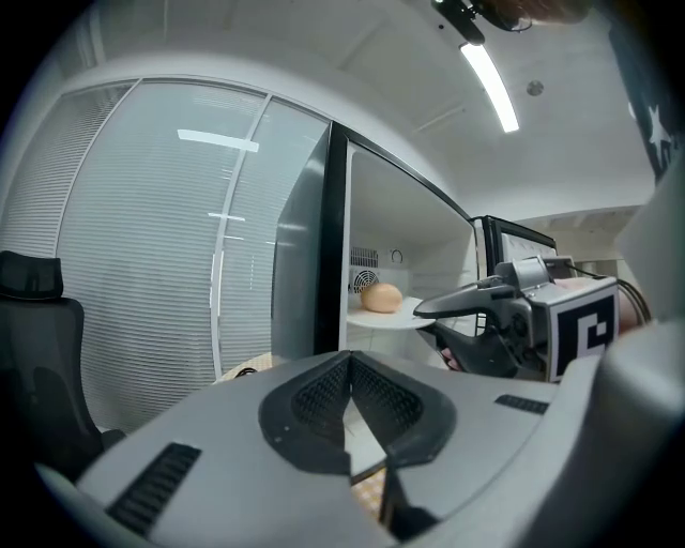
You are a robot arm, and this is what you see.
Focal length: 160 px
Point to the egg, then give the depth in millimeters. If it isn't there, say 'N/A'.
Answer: column 381, row 297, 232 millimetres
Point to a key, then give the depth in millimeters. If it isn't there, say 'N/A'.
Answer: N/A
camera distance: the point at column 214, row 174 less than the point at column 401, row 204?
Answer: no
